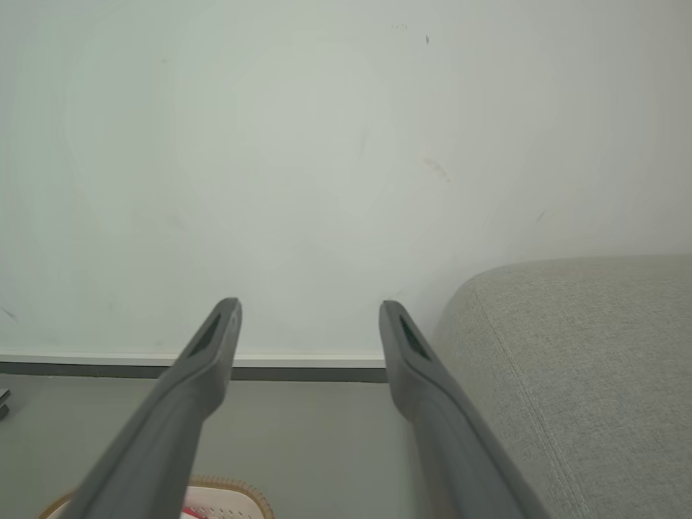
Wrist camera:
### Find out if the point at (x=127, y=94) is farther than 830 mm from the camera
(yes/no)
No.

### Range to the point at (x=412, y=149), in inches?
21.0 in.

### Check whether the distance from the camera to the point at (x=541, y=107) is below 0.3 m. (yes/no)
No.

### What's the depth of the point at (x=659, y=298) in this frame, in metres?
0.334 m.

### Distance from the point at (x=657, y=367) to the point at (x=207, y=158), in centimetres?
58.2 cm.

